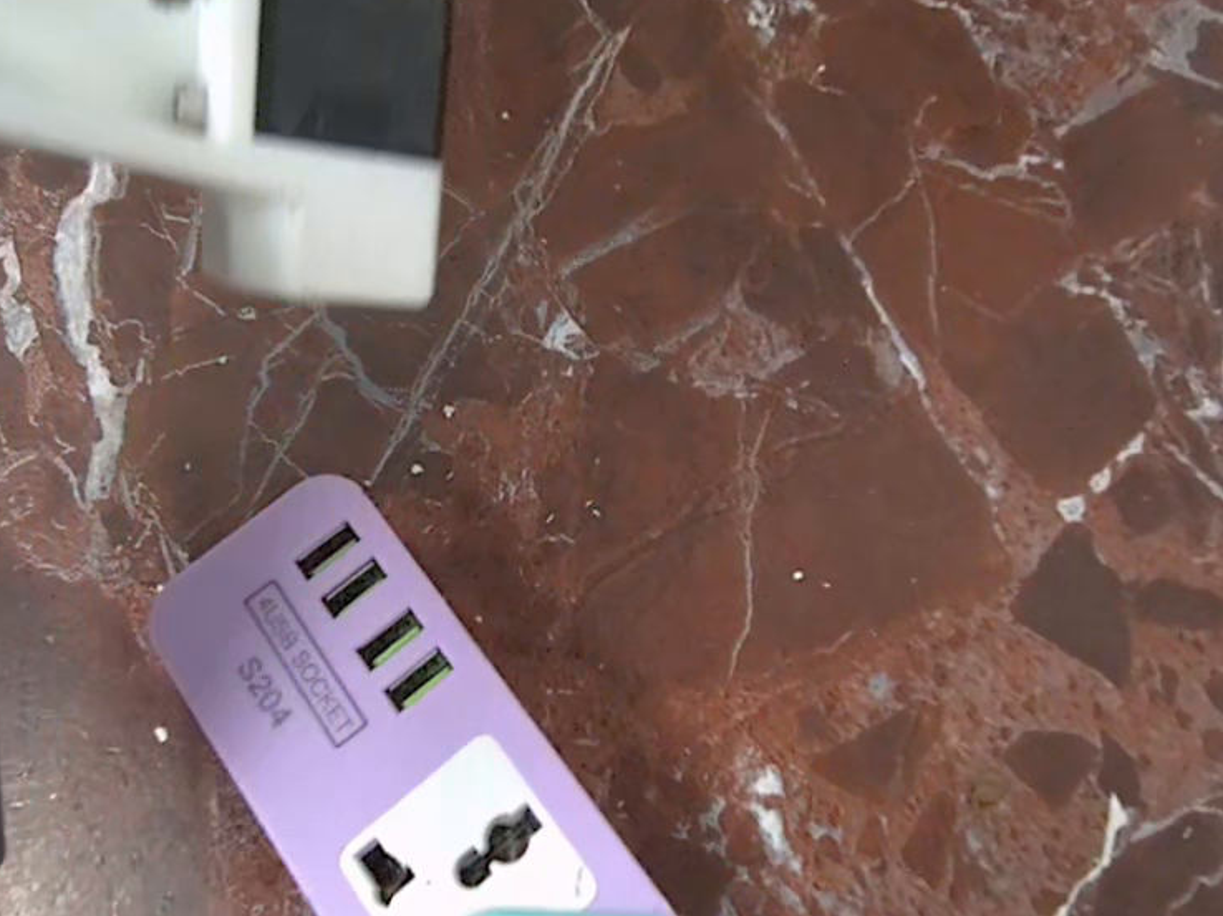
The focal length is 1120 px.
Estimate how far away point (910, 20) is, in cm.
30.2
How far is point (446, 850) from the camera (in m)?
0.196
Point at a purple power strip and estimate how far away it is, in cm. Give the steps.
Location: (418, 802)
Edge pixels: (267, 835), (507, 688)
Span in the image = √((507 − 267)² + (835 − 688)²) = 281 px
Actual span ≈ 4.9 cm
Depth = focal length × actual span ÷ span in the image = 1120 × 4.9 ÷ 281 = 19.5 cm
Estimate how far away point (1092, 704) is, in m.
0.229
